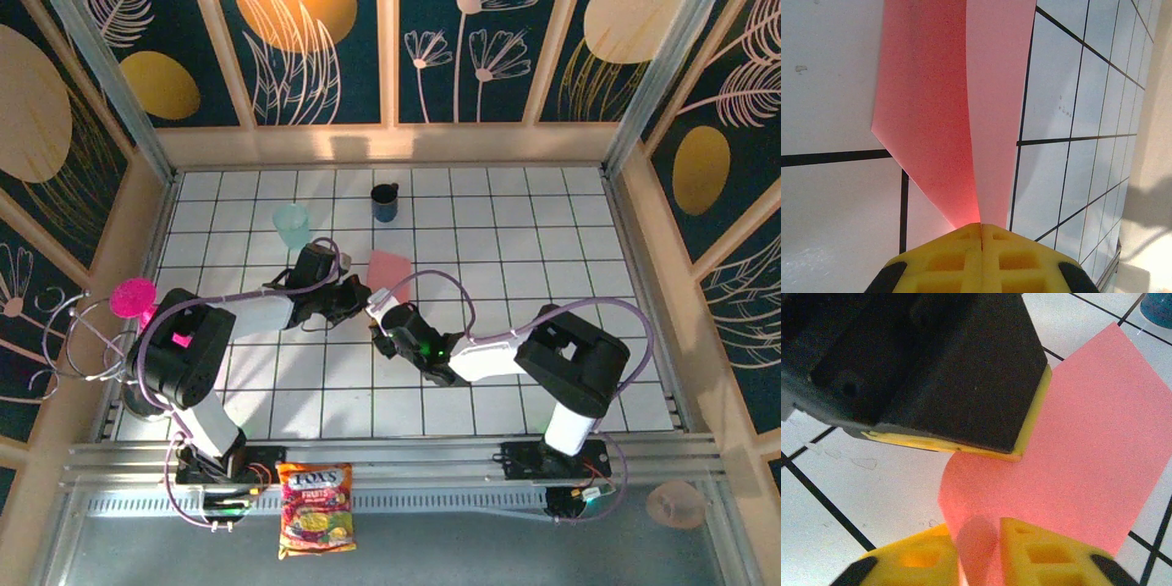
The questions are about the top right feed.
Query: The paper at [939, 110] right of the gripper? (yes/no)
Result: No.
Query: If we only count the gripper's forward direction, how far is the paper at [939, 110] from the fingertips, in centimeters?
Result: 5.1 centimeters.
